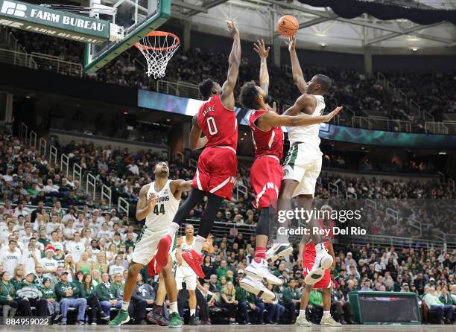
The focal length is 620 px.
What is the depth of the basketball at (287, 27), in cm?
795.7
